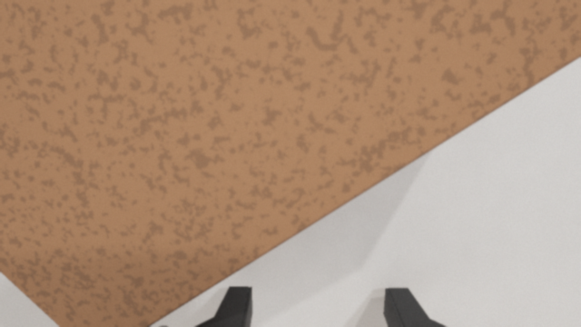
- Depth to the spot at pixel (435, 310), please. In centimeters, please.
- Approximately 13.4 centimeters
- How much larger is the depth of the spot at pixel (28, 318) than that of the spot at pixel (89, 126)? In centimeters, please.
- Approximately 8.5 centimeters
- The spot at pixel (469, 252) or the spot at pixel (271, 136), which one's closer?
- The spot at pixel (271, 136)
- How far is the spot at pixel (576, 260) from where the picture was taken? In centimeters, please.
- Approximately 12.2 centimeters
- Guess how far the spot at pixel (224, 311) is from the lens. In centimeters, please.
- Approximately 11.5 centimeters
